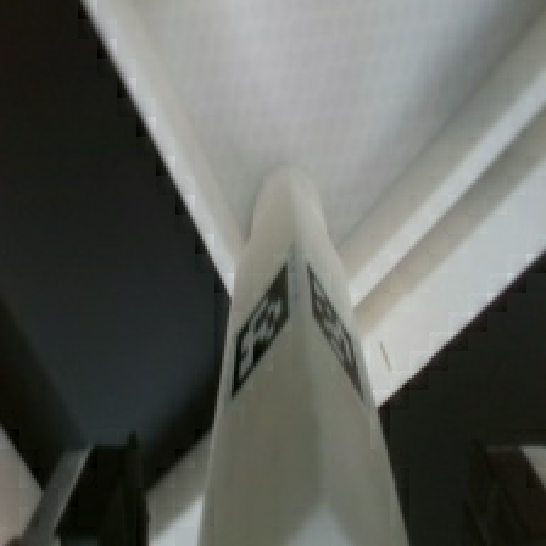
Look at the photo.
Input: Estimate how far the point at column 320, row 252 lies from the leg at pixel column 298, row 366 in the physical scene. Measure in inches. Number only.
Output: 2.1
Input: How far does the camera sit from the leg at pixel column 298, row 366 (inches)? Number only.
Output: 3.2
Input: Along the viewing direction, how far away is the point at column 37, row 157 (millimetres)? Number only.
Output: 179
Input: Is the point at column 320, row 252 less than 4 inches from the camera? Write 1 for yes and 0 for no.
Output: 0
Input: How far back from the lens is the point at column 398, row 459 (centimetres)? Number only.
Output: 21.8
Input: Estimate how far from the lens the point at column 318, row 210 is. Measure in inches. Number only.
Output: 6.5
